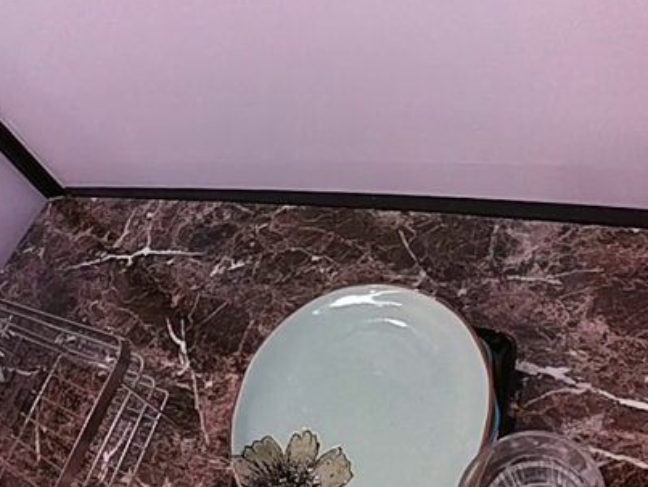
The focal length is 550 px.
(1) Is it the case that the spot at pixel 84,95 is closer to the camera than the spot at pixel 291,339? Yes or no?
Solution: No
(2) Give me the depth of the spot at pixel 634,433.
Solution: I'd estimate 13.0in.
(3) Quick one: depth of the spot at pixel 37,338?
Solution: Estimated at 26.6in.
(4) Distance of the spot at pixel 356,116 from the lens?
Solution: That's 20.3in.
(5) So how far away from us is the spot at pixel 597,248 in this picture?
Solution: About 17.0in from the camera.
